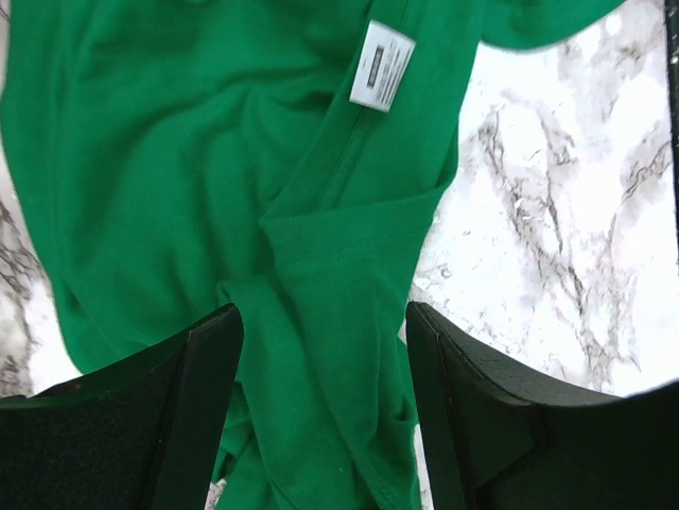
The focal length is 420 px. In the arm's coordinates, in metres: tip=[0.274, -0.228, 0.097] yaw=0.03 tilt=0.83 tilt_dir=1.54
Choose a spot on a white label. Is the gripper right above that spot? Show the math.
White label: at (387, 48)
Where the gripper would land: (321, 301)
Offset right in the picture ≈ 0.028 m
Offset up in the picture ≈ 0.106 m
Picture right, in the arm's axes = (cos(yaw), sin(yaw)) = (cos(0.03), sin(0.03)) = (1.000, 0.030)
Picture up, in the arm's axes = (-sin(yaw), cos(yaw)) = (-0.030, 1.000)
Move = offset right × picture right + offset up × picture up = 0.028 × (1.000, 0.030) + 0.106 × (-0.030, 1.000) = (0.025, 0.107) m
Target = tip + move = (0.274, -0.228) + (0.025, 0.107) = (0.299, -0.121) m
Distance to move = √(0.025² + 0.107²) = 0.110 m
Lined up (within 0.02 m)? 0.110 ≥ 0.02, so no
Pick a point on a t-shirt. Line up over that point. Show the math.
T-shirt: at (198, 169)
Where the gripper would land: (321, 301)
Offset right in the picture ≈ -0.058 m
Offset up in the picture ≈ 0.061 m
Picture right, in the arm's axes = (cos(yaw), sin(yaw)) = (cos(0.03), sin(0.03)) = (1.000, 0.030)
Picture up, in the arm's axes = (-sin(yaw), cos(yaw)) = (-0.030, 1.000)
Move = offset right × picture right + offset up × picture up = -0.058 × (1.000, 0.030) + 0.061 × (-0.030, 1.000) = (-0.060, 0.059) m
Target = tip + move = (0.274, -0.228) + (-0.060, 0.059) = (0.214, -0.169) m
Distance to move = √((-0.060)² + 0.059²) = 0.084 m
Lined up already (within 0.02 m)? 0.084 ≥ 0.02, so no
